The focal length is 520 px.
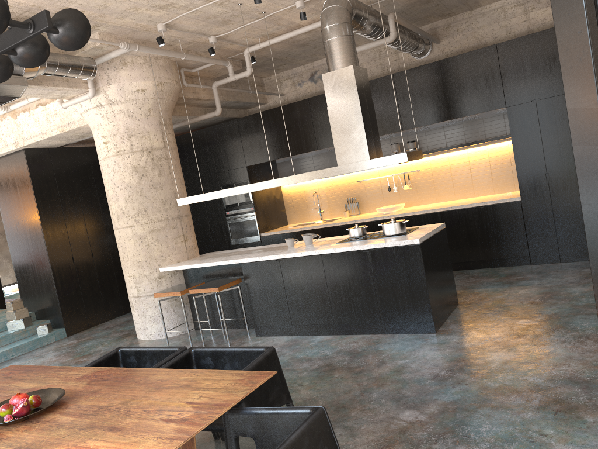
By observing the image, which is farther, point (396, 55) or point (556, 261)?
point (396, 55)

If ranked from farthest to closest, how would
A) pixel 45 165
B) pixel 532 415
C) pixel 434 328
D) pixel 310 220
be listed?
pixel 310 220 → pixel 45 165 → pixel 434 328 → pixel 532 415

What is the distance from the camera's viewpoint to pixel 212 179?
959cm

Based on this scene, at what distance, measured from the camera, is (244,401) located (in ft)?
9.37

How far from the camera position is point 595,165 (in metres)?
0.55

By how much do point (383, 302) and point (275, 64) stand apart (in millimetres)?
5312

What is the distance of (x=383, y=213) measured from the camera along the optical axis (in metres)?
8.57

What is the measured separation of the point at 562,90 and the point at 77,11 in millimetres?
6143

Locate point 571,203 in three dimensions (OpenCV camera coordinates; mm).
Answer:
(3550, -270, 6748)

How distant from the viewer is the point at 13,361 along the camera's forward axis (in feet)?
23.8

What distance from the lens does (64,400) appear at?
2846 millimetres

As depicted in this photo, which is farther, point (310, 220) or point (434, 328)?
point (310, 220)

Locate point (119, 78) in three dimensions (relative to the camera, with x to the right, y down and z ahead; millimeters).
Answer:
(-2249, -1832, 6486)

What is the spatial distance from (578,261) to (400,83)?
11.3 ft

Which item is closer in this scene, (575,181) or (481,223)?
(575,181)

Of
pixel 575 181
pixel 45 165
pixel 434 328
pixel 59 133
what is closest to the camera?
pixel 434 328

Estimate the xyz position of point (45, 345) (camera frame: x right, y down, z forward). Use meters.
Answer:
(-3.86, 1.84, 7.90)

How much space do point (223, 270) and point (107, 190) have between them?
196 centimetres

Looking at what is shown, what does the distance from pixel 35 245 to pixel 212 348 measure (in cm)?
606

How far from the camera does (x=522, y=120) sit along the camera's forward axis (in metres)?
6.87

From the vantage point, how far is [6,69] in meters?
2.65

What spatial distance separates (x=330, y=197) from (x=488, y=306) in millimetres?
4445

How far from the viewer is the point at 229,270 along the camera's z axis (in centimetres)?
663
